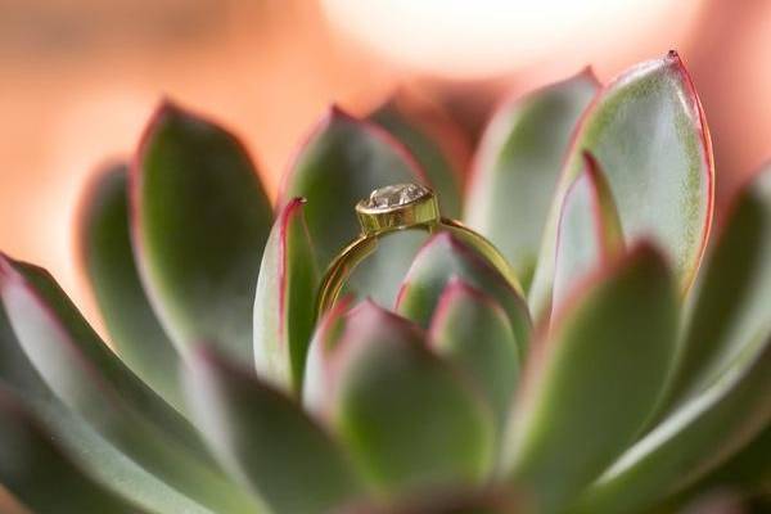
How far away from the viewer does the diamond sit? [centimetres] Answer in a sentence.
From the lens, the diamond is about 16.6 cm away.
To pick up the green leaf seen at (644, 167), how wide is it across? [centimetres] Answer in a sentence.
A gripper closing on the green leaf seen at (644, 167) needs an opening of about 1.4 cm.
Any idea how far the diamond seen at (395, 195) is from the green leaf seen at (644, 167)? [centimetres] Answer in a sentence.
The real-world distance between the diamond seen at (395, 195) and the green leaf seen at (644, 167) is approximately 2.4 cm.
